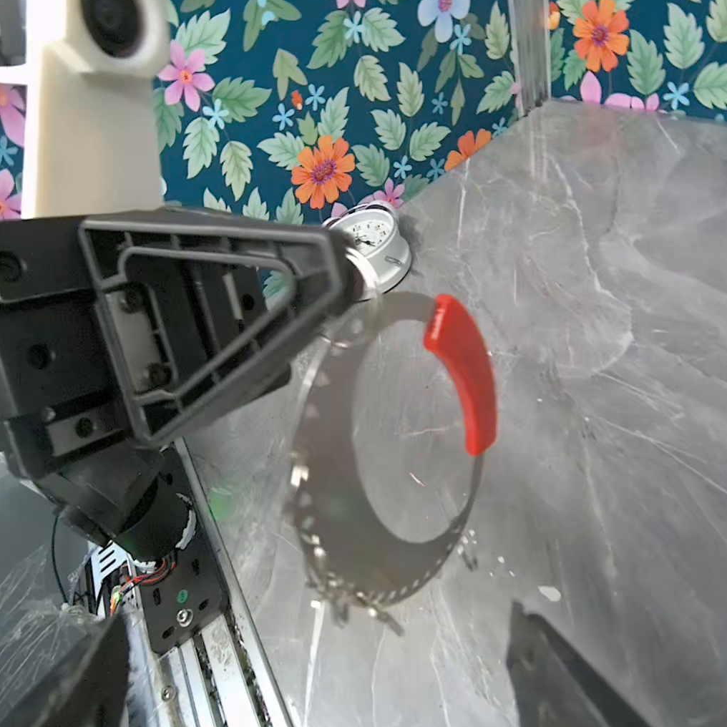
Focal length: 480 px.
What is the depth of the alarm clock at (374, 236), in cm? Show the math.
Actual span ≈ 11.6 cm
Opposite edges: (352, 208), (406, 275)
Span in the image = √((406 - 352)² + (275 - 208)²) = 86 px
Depth = focal length × actual span / span in the image = 480 × 11.6 / 86 = 64.7 cm
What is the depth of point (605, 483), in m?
0.35
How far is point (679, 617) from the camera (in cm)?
28.8
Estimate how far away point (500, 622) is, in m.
0.32
